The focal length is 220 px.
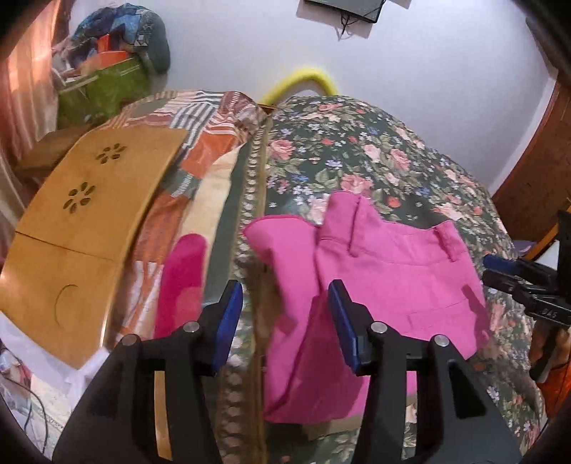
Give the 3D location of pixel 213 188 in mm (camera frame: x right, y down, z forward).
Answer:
(-121, -70, 347)

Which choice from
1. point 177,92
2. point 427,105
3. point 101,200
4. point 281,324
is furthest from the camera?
point 427,105

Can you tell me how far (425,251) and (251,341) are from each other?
0.654ft

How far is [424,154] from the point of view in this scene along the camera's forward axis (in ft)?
1.544

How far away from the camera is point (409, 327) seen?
0.140 meters

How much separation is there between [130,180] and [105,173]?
77 mm

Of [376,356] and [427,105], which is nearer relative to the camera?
[376,356]

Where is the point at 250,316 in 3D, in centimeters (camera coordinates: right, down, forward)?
(-3.5, 8.2, 19.6)

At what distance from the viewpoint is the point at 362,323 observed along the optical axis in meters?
0.080

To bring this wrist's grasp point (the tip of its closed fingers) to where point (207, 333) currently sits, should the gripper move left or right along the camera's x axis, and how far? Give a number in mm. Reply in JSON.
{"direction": "left", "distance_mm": 30}

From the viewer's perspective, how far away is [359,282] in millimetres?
152

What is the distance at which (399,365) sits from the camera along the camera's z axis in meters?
0.054

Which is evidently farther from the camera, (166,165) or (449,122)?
(449,122)

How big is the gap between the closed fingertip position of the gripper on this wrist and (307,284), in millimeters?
20

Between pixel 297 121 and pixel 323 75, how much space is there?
0.891 metres

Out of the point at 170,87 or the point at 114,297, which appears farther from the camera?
the point at 170,87

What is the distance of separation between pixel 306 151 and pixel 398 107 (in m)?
1.224

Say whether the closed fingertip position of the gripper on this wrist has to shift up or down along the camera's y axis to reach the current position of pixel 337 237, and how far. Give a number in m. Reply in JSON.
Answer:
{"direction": "up", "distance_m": 0.029}

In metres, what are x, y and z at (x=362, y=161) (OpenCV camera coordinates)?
(0.143, -0.130, 0.385)

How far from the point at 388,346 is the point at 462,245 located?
21.7 centimetres

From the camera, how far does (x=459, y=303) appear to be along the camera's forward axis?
160mm

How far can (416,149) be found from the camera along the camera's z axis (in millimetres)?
472

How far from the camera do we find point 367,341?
7.1cm

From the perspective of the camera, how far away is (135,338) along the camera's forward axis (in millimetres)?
62

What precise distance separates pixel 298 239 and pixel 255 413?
0.504 feet

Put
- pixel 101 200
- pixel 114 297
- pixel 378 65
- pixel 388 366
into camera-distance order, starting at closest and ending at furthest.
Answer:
pixel 388 366
pixel 114 297
pixel 101 200
pixel 378 65

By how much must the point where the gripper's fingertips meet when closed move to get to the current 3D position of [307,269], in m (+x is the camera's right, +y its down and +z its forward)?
(0.015, -0.007, 0.021)
